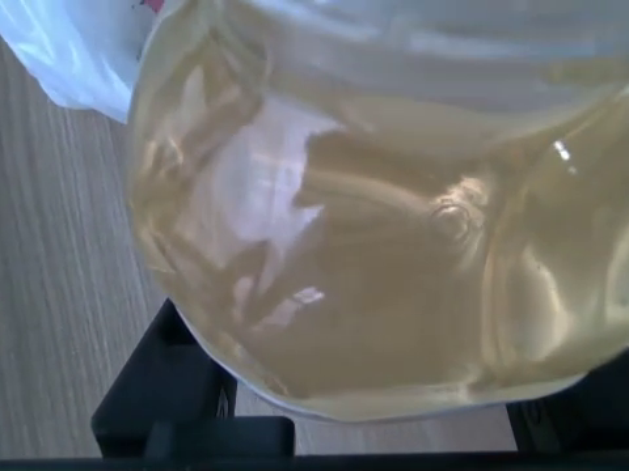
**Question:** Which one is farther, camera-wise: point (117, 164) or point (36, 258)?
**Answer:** Point (117, 164).

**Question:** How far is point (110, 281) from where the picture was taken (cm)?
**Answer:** Roughly 26.1 centimeters.

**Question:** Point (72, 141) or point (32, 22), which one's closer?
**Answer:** Point (32, 22).

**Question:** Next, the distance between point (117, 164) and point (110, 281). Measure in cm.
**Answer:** Roughly 8.2 centimeters.

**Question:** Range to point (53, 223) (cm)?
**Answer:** Roughly 26.1 centimeters.

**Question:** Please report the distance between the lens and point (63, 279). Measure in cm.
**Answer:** Roughly 25.2 centimeters.

